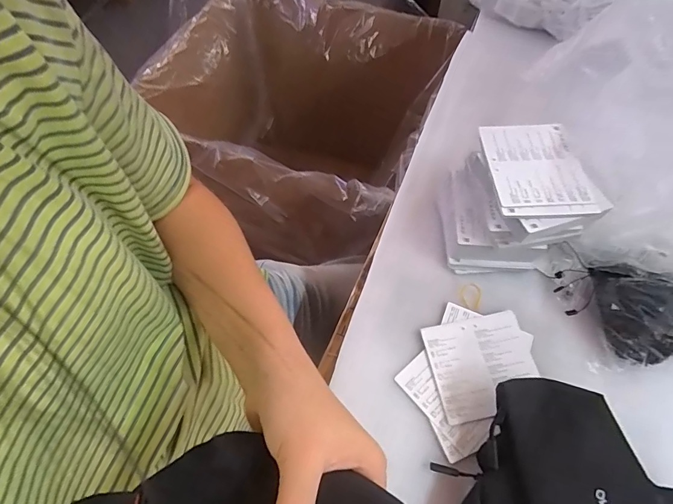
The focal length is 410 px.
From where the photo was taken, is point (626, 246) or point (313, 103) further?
point (313, 103)

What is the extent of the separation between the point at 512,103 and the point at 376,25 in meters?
0.488

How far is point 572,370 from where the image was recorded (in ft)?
1.328

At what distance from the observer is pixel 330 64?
3.275ft

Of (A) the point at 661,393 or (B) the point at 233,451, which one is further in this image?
(A) the point at 661,393

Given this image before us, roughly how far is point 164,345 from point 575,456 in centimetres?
32.6

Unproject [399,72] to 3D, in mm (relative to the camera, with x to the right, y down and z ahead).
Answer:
(145, -413, 938)

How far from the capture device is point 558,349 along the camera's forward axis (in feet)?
1.356

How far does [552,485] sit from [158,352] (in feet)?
1.043

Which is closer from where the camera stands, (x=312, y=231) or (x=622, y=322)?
(x=622, y=322)

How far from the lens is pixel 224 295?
30.7 centimetres

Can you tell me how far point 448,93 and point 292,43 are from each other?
0.580 m

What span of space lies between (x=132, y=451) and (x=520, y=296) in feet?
1.243

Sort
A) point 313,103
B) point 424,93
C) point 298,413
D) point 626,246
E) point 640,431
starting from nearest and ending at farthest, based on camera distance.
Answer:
point 298,413, point 640,431, point 626,246, point 424,93, point 313,103

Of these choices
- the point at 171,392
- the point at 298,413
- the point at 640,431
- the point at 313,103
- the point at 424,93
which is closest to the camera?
the point at 298,413

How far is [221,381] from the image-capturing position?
0.336 meters

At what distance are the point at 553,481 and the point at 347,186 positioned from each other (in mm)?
517

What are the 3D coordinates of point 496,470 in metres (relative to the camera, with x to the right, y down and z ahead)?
(0.129, 0.176, 0.328)

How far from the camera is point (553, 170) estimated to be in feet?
1.285

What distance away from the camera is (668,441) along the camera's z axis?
1.197ft

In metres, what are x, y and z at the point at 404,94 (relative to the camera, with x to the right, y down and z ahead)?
(0.162, -0.374, 0.965)

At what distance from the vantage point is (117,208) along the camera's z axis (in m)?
0.265

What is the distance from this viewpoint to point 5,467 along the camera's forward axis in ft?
0.680
